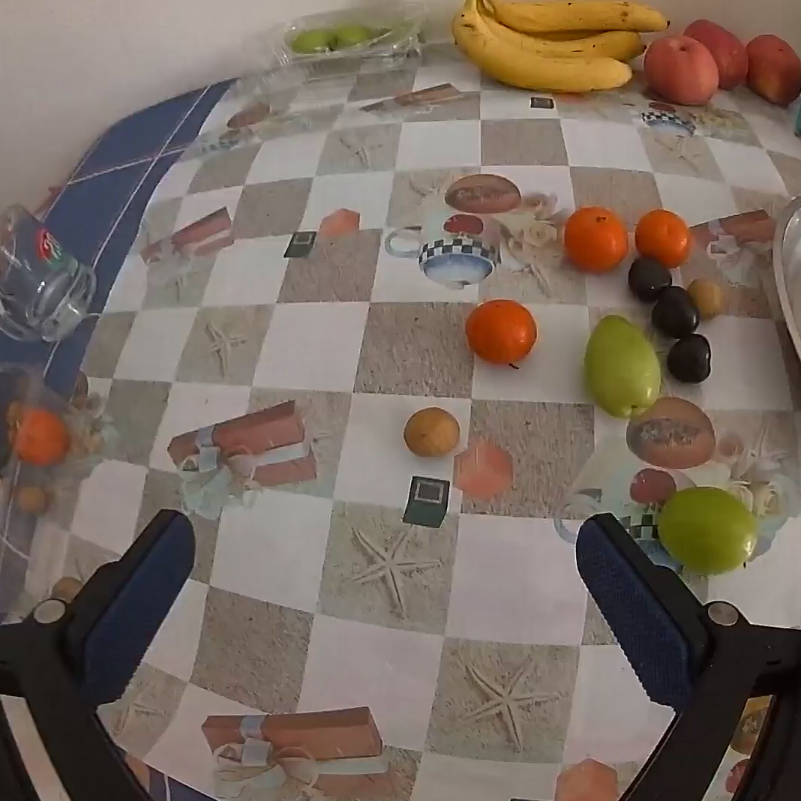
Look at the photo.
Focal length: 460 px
In standard image pixel coordinates, would the check x(the small round tan fruit @ (430, 433)) < x(the green pear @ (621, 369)) pass?
Answer: yes
From the camera's view, does putting your hand on the right side of the small round tan fruit @ (430, 433) and pushing move the small round tan fruit @ (430, 433) toward the green pear?
Answer: no
Scanning this photo from bottom to top, which of the round green fruit @ (709, 532) or the green pear do you reach last?
Answer: the green pear
If you read the image row by row starting at the top edge, which of the round green fruit @ (709, 532) or the green pear comes up first?
Answer: the green pear
